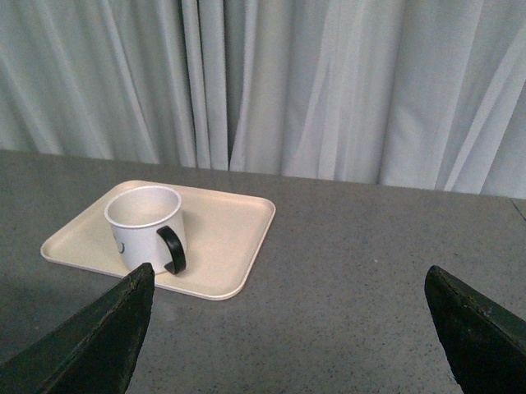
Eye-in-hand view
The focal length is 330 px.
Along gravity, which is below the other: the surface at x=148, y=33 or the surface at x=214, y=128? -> It's the surface at x=214, y=128.
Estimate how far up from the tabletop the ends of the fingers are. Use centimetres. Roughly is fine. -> The tips are 24 cm up.
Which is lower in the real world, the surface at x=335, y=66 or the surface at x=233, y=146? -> It's the surface at x=233, y=146.
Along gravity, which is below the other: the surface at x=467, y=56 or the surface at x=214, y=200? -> It's the surface at x=214, y=200.
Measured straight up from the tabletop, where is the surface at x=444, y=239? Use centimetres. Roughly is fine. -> It's 0 cm up.
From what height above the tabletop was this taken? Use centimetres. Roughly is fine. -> The camera is at 31 cm.
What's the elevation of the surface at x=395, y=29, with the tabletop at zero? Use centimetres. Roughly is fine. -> It's 27 cm up.
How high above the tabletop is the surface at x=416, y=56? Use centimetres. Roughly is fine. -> Its height is 23 cm.
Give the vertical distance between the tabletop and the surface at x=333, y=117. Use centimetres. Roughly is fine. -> Its height is 13 cm.
